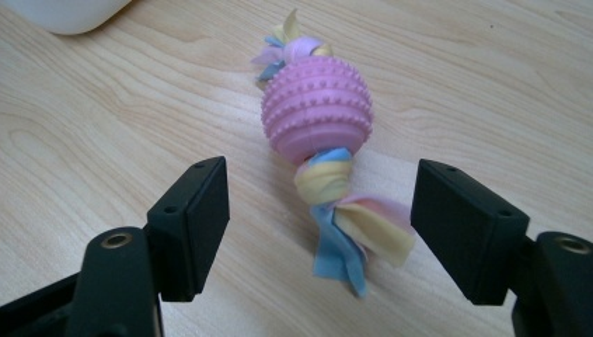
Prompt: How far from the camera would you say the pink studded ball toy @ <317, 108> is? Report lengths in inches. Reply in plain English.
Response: Somewhere near 5.2 inches.

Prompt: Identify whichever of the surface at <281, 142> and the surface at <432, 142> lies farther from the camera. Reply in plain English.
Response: The surface at <432, 142> is the more distant one.

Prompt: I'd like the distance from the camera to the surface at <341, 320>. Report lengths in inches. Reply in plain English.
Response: Approximately 5.9 inches.

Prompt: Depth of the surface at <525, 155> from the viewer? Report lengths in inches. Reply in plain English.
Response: The camera is 7.1 inches from the surface at <525, 155>.

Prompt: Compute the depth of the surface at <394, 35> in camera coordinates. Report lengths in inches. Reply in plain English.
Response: 8.5 inches, roughly.

